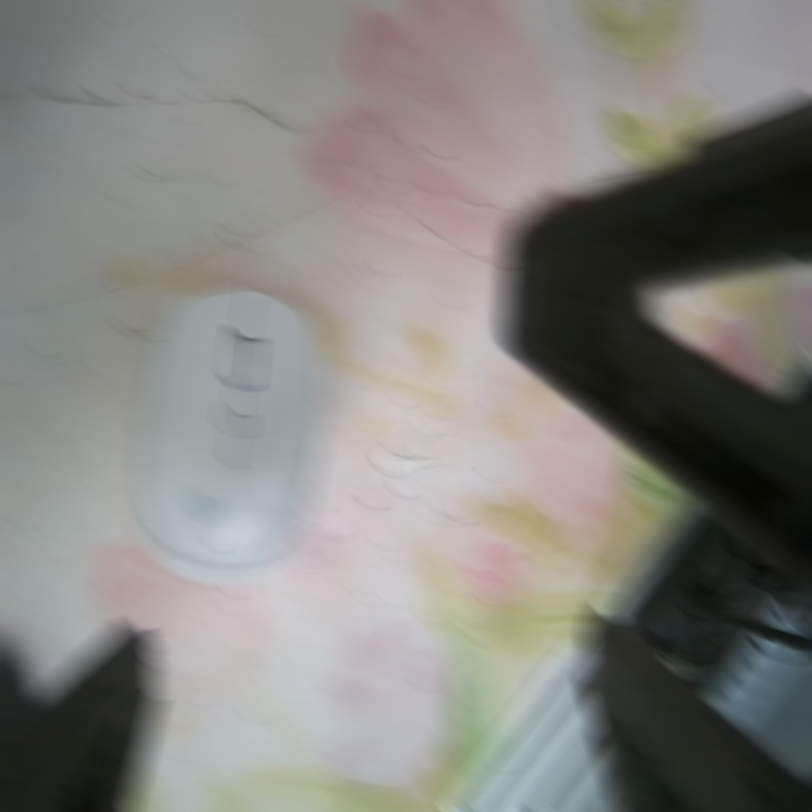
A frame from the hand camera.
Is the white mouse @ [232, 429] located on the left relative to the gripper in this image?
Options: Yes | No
Yes
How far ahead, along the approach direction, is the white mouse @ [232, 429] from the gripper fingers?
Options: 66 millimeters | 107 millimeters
66 millimeters
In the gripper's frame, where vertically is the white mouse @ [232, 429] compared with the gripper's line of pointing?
11 millimeters up
